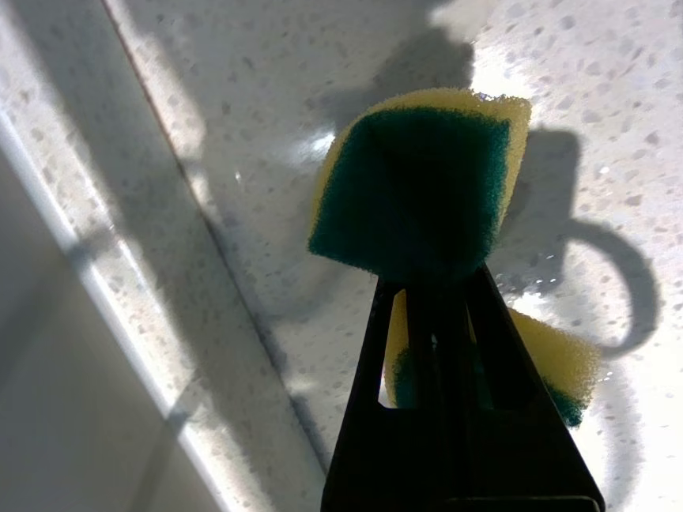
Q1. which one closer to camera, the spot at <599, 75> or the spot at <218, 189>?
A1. the spot at <599, 75>

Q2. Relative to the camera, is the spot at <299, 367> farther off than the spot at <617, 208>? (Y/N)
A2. Y

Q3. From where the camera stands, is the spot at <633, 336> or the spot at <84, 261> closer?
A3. the spot at <84, 261>

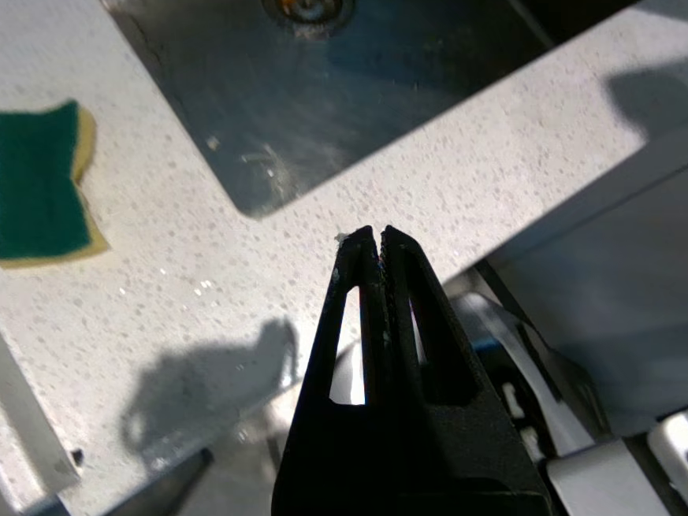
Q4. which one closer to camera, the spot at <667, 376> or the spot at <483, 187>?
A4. the spot at <483, 187>

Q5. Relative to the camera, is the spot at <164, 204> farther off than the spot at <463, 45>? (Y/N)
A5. N

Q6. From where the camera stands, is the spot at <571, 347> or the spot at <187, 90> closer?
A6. the spot at <187, 90>

